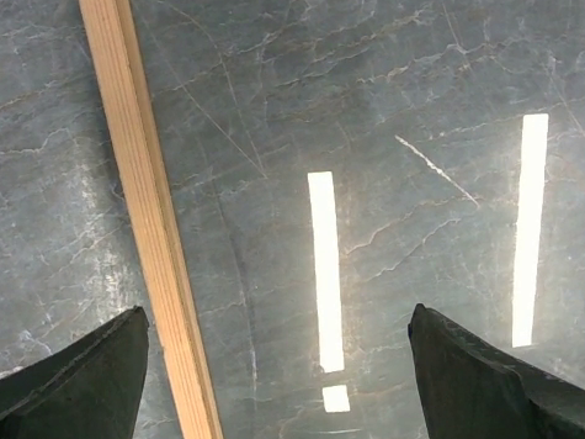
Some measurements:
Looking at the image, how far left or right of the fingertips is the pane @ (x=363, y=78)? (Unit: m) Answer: right: 0.043 metres
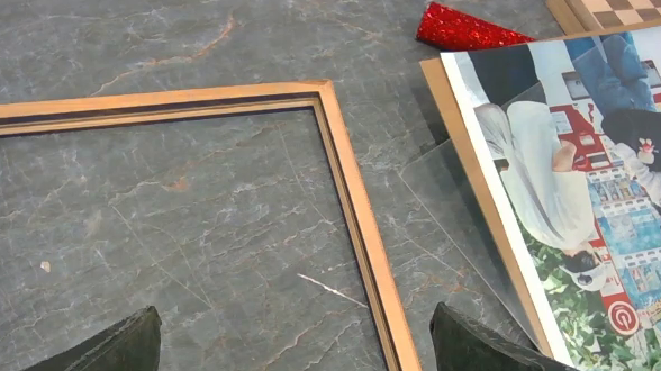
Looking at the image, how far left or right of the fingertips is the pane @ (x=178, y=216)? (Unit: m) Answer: left: 0.104 metres
